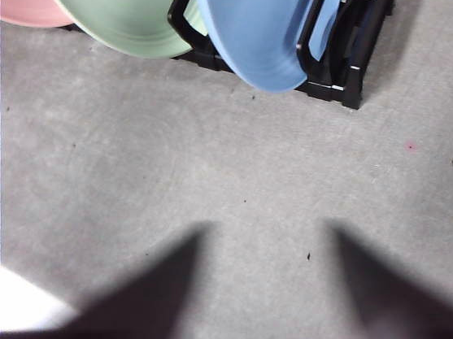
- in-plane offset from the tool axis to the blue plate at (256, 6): left: 0.8 cm, then up: 6.8 cm
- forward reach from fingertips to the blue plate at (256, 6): 20.3 cm
